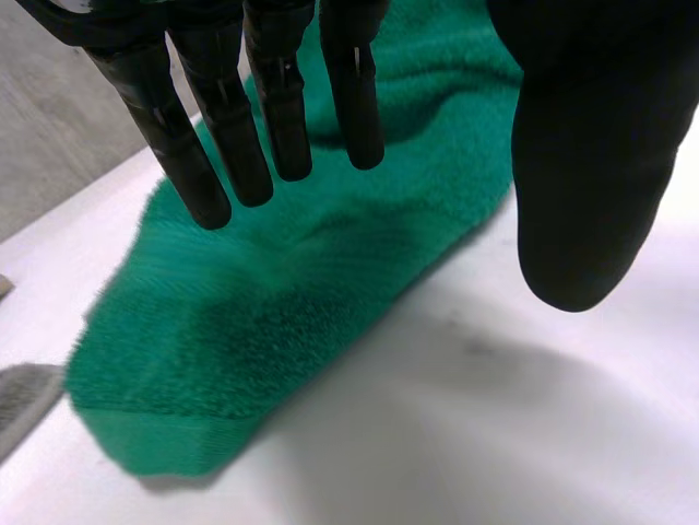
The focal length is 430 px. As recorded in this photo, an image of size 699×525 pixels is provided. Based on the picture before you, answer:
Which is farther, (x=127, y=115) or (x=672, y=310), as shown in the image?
(x=127, y=115)

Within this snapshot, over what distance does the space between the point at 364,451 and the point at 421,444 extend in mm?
20

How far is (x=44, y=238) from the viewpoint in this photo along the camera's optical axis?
0.491 meters

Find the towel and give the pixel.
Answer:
[274, 329]

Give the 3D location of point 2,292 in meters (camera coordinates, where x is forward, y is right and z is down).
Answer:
(0.375, -0.307, 0.023)

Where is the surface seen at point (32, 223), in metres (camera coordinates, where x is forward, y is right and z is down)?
(0.605, -0.453, -0.061)

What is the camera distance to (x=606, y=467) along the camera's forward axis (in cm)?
12.7

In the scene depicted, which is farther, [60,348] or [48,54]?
[48,54]

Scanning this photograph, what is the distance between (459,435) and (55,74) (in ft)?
2.325

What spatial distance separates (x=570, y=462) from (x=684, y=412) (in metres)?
0.038

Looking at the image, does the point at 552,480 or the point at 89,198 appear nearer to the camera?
the point at 552,480

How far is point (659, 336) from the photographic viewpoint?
0.150 metres

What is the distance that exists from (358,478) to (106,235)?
1.167 feet

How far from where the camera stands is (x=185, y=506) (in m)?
0.155

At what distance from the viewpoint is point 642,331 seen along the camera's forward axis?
153 mm

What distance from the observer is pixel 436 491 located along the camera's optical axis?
13.5 centimetres

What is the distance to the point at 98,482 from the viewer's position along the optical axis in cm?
17.4

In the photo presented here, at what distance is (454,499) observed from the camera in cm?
13.2
